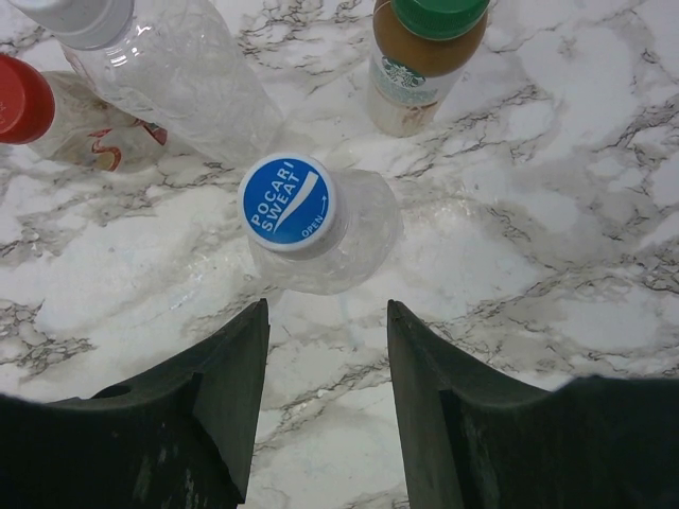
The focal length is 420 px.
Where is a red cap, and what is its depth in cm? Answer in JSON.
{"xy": [27, 98], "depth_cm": 18.8}
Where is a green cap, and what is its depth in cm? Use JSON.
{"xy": [437, 20], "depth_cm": 15.7}
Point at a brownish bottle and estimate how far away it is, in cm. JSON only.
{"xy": [425, 37], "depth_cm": 16.8}
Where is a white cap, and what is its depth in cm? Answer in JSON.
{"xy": [83, 23], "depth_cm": 13.0}
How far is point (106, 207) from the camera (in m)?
0.34
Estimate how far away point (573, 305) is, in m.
0.32
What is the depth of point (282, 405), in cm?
33.7
